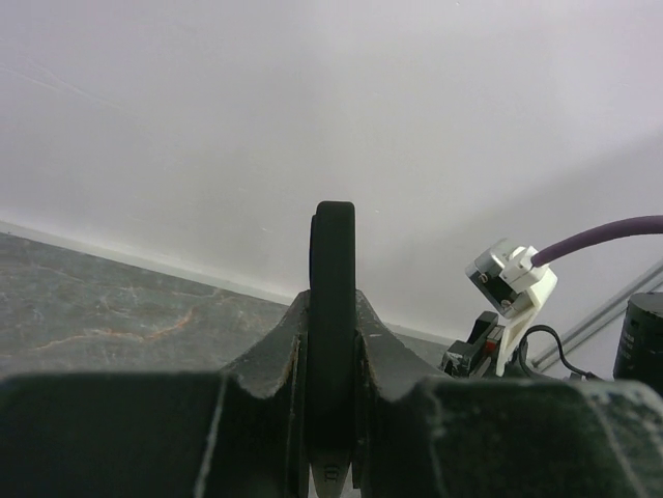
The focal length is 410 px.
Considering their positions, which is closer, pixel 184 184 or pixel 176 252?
pixel 184 184

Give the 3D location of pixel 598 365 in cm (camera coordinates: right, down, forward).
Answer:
(54.6, 24.2, 84.1)

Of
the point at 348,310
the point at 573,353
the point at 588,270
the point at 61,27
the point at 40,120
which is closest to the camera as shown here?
the point at 348,310

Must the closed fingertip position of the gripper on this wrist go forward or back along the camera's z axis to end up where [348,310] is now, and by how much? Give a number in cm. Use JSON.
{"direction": "back", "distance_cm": 4.7}

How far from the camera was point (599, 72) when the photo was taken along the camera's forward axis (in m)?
0.516

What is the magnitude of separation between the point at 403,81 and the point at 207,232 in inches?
13.24

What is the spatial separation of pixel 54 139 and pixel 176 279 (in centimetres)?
22.8

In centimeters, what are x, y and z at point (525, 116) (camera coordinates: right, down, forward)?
(25.2, -17.9, 54.0)

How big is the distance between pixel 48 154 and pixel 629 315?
1.932ft

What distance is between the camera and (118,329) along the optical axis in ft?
1.583

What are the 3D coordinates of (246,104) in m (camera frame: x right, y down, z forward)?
(-0.108, -0.172, 0.478)

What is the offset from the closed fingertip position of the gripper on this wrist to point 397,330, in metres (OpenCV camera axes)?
(0.113, 0.131, 0.607)

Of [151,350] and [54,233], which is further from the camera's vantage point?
[54,233]

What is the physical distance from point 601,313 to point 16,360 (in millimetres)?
982

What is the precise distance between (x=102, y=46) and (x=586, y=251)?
2.597 ft

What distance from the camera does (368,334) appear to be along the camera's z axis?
0.100 m

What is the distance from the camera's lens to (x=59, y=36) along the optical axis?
1.335 ft

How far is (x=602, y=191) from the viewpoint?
643 mm

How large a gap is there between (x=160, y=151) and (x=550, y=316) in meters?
0.795

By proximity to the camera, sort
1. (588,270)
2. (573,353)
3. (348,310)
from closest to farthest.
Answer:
(348,310) → (588,270) → (573,353)

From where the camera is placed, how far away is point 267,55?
0.448 meters

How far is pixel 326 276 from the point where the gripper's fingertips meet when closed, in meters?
0.043

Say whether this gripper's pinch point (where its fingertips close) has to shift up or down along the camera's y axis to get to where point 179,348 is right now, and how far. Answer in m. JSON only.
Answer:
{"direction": "down", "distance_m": 0.104}

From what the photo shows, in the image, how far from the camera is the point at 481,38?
0.469 metres

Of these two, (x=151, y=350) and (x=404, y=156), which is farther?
(x=404, y=156)

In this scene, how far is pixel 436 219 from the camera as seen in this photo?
633mm

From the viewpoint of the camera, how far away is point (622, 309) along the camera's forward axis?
2.675 feet
